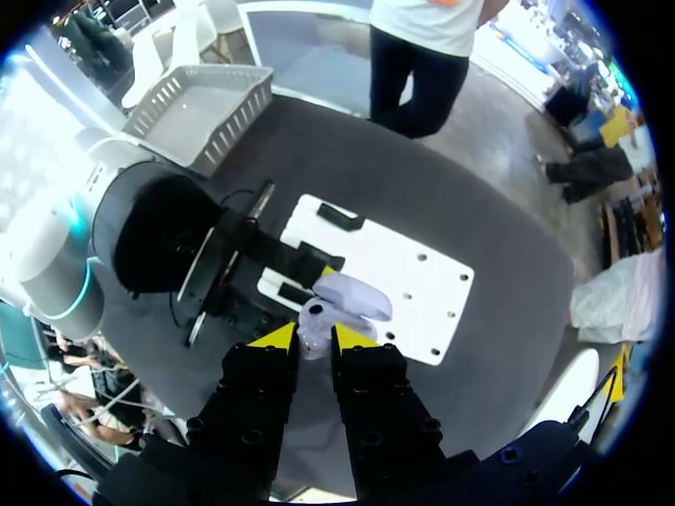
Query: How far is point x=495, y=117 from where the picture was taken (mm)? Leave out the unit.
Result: 1162
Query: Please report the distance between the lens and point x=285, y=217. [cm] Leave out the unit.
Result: 33
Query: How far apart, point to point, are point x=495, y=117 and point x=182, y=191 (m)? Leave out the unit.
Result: 2.05
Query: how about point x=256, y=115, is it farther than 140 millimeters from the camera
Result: yes
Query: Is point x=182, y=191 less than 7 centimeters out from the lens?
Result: no
